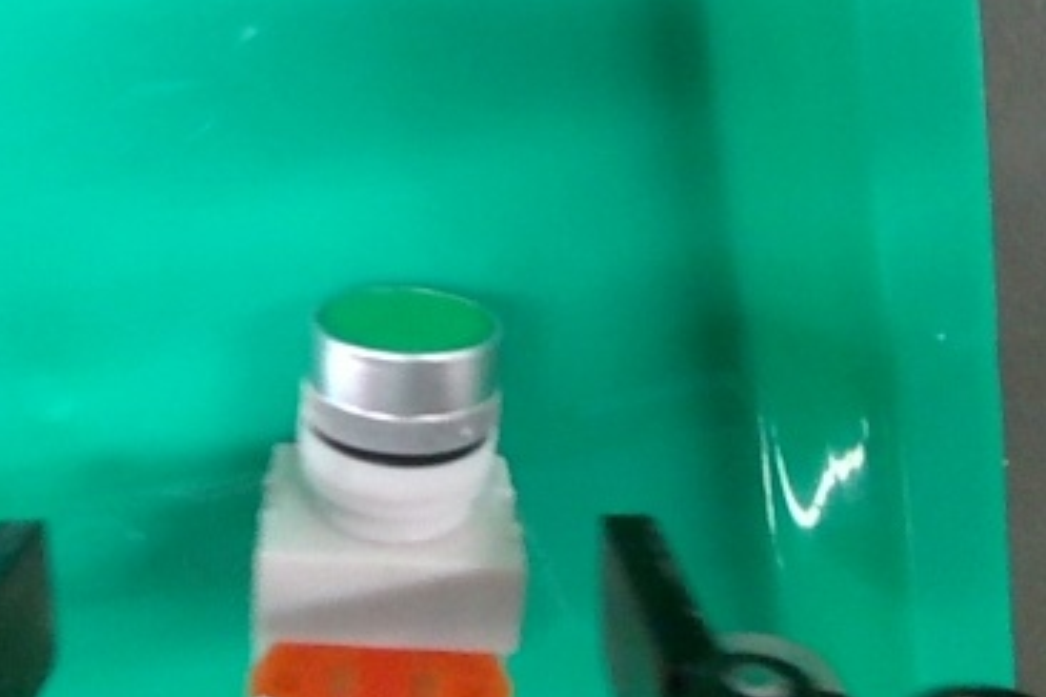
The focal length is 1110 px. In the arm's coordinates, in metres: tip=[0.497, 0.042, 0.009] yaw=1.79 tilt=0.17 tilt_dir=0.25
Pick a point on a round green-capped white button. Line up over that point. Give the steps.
Round green-capped white button: at (390, 489)
Spot straight below the gripper: (327, 604)
Error right in the picture ≈ 0.010 m
Error up in the picture ≈ 0.025 m
Picture right, in the arm's axes = (cos(yaw), sin(yaw)) = (cos(1.79), sin(1.79)) = (-0.217, 0.976)
Picture up, in the arm's axes = (-sin(yaw), cos(yaw)) = (-0.976, -0.217)
Move = error right * picture right + error up * picture up = 0.010 * (-0.217, 0.976) + 0.025 * (-0.976, -0.217) = (-0.027, 0.004) m
Goal = tip + move = (0.497, 0.042) + (-0.027, 0.004) = (0.470, 0.046) m
Length of the move = sqrt((-0.027)^2 + 0.004^2) = 0.027 m
Already lined up (within 0.02 m)? 0.027 >= 0.02, so no
